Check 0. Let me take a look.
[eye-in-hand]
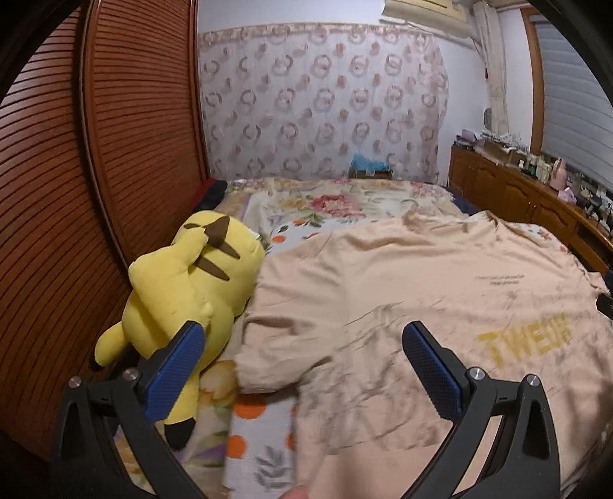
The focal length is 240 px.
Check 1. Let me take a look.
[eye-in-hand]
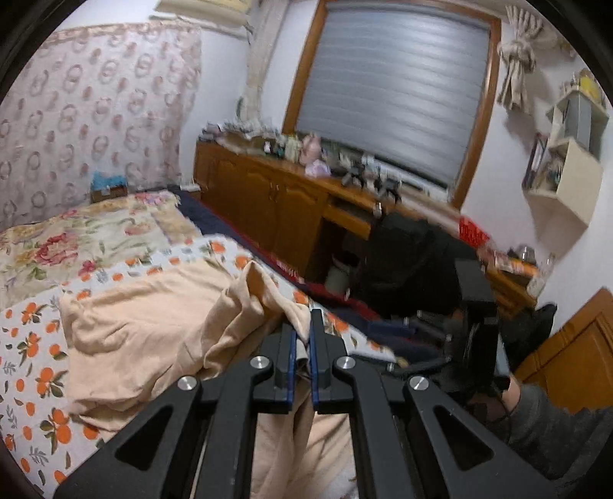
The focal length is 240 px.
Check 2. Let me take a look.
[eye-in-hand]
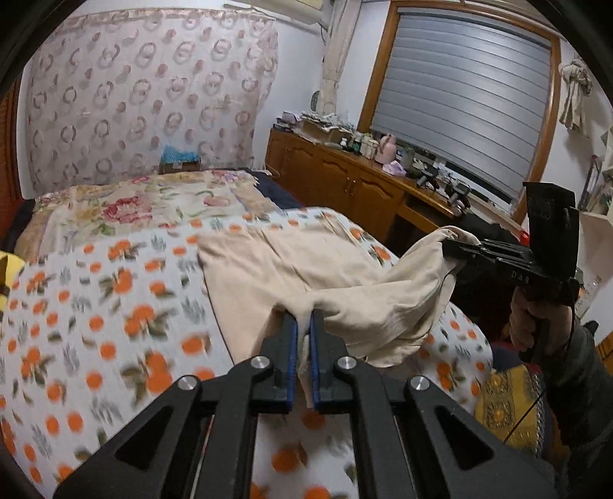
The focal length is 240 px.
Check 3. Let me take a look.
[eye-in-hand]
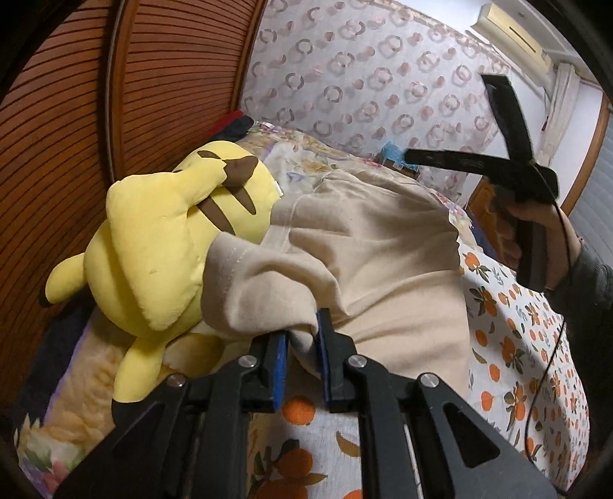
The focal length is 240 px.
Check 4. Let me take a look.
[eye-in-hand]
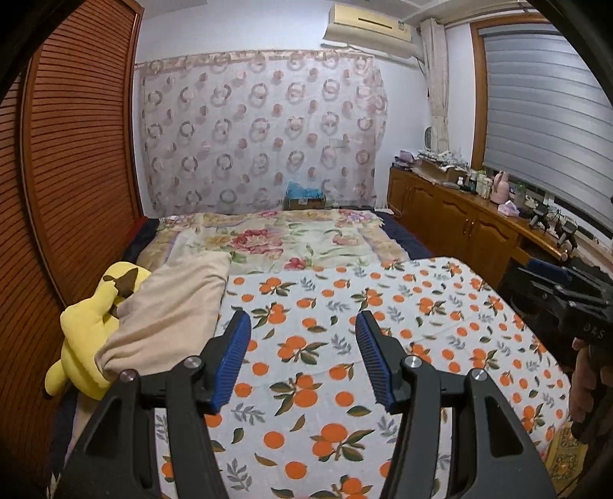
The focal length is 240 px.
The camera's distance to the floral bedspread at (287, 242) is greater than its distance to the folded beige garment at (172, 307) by 867 mm.
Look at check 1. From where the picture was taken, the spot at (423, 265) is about 669 mm away.
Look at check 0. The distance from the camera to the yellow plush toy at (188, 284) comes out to 377 mm.
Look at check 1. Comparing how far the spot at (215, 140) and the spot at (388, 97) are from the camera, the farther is the spot at (215, 140).
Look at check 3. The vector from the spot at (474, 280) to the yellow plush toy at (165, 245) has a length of 378 mm.
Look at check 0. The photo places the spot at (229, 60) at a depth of 1422 mm.
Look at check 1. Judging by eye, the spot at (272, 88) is 1739 mm from the camera.
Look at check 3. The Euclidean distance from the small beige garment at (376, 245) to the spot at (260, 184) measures 299 mm.
